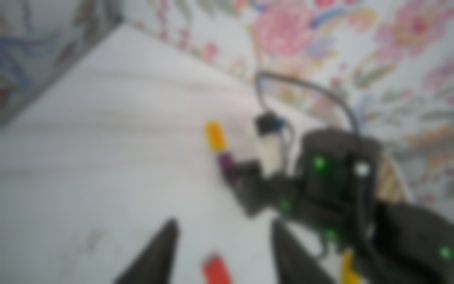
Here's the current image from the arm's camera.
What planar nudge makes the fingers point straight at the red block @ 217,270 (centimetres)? Left 1.2 centimetres; down 18.9 centimetres.
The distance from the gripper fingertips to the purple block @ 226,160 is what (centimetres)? Roughly 24.2 centimetres.
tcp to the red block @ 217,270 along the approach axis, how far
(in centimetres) Roughly 6.8 centimetres.
